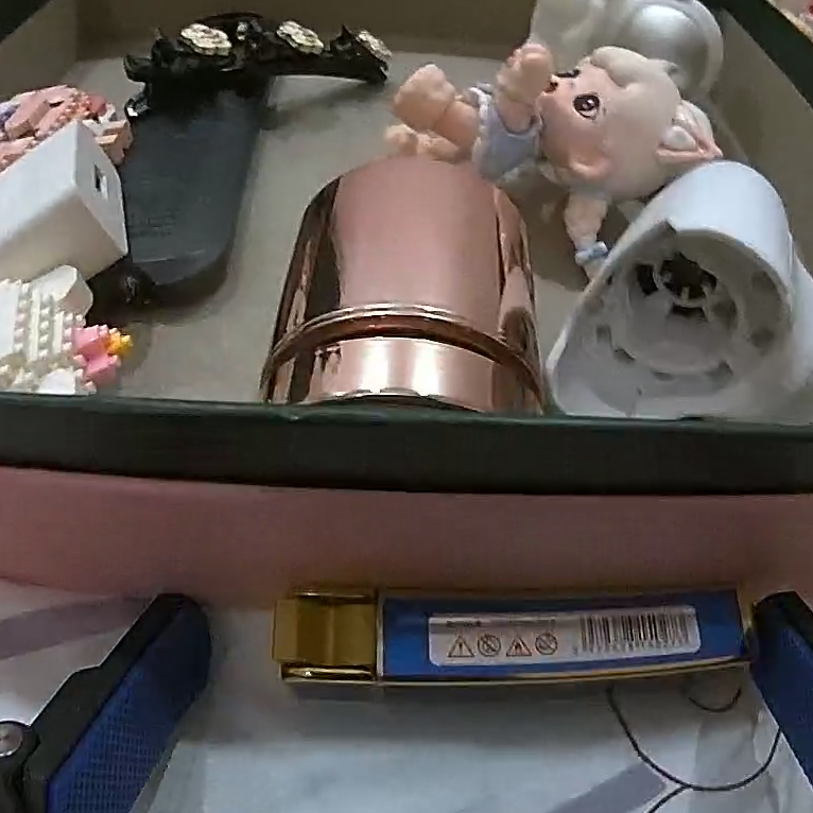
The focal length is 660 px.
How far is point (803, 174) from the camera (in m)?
0.180
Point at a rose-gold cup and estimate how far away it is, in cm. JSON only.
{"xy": [410, 294], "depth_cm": 9.5}
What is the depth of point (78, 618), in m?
0.098
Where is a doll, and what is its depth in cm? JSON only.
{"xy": [609, 131], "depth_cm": 13.9}
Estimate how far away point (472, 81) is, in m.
0.217
